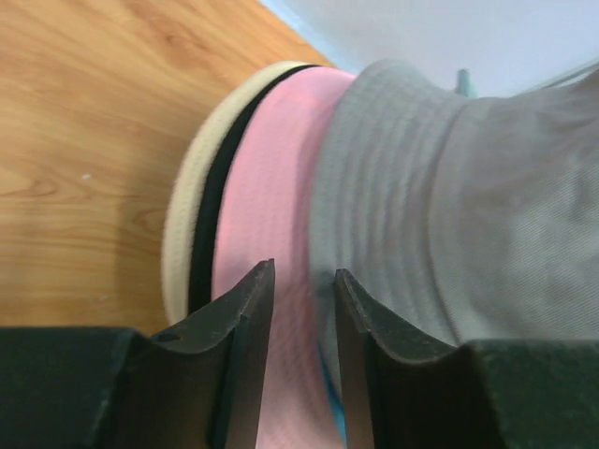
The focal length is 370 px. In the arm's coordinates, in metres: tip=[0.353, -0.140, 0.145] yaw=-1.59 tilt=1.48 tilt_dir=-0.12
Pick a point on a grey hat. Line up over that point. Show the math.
Grey hat: pixel (454, 201)
Spot straight below the gripper: (303, 273)
Gap right in the picture ≈ 0.024 m
Gap up in the picture ≈ 0.022 m
Picture right, in the arm's axes = (cos(yaw), sin(yaw)) = (cos(-1.59), sin(-1.59)) = (-0.019, -1.000)
Picture up, in the arm's axes = (-sin(yaw), cos(yaw)) = (1.000, -0.019)
Move = gap right * picture right + gap up * picture up = 0.024 * (-0.019, -1.000) + 0.022 * (1.000, -0.019) = (0.022, -0.024) m
Goal = tip + move = (0.353, -0.140) + (0.022, -0.024) = (0.375, -0.164) m
Length of the move = sqrt(0.022^2 + (-0.024)^2) = 0.033 m
Lined up to begin with (within 0.02 m)? 0.033 >= 0.02, so no
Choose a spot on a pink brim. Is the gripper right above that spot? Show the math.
Pink brim: pixel (263, 220)
Spot straight below the gripper: (303, 273)
Gap right in the picture ≈ -0.013 m
Gap up in the picture ≈ 0.025 m
Picture right, in the arm's axes = (cos(yaw), sin(yaw)) = (cos(-1.59), sin(-1.59)) = (-0.019, -1.000)
Picture up, in the arm's axes = (-sin(yaw), cos(yaw)) = (1.000, -0.019)
Move = gap right * picture right + gap up * picture up = -0.013 * (-0.019, -1.000) + 0.025 * (1.000, -0.019) = (0.025, 0.013) m
Goal = tip + move = (0.353, -0.140) + (0.025, 0.013) = (0.378, -0.127) m
Length of the move = sqrt(0.025^2 + 0.013^2) = 0.028 m
Lined up (within 0.02 m)? 0.028 >= 0.02, so no
